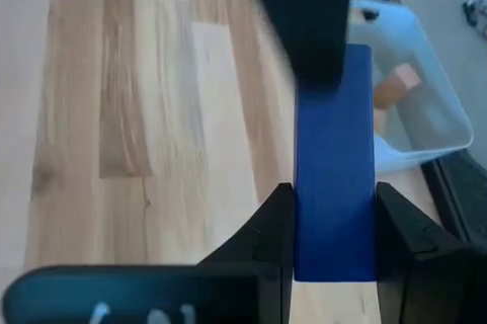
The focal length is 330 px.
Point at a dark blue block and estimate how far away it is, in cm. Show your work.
Pixel: (335, 153)
Edge pixels: (296, 163), (373, 163)
Span in the image = 373 − 296 = 77 px
Physical span ≈ 2.3 cm
Distance from the camera = focal length × physical span ÷ span in the image = 330 × 2.3 ÷ 77 = 9.9 cm
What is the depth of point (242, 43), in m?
0.389
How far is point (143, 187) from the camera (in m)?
0.272
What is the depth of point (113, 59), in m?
0.311
